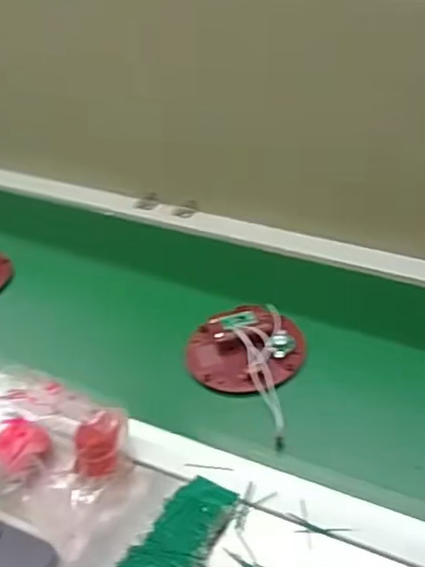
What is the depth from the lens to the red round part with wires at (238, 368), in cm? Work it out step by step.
Opposite edges: (186, 343), (284, 428)
True span across the line of sight ≈ 13.1 cm
Apparent span = sqrt((284 - 186)^2 + (428 - 343)^2) = 130 px
Focal length ≈ 630 px
Depth = focal length * true span / apparent span = 630 * 13.1 / 130 = 63.5 cm
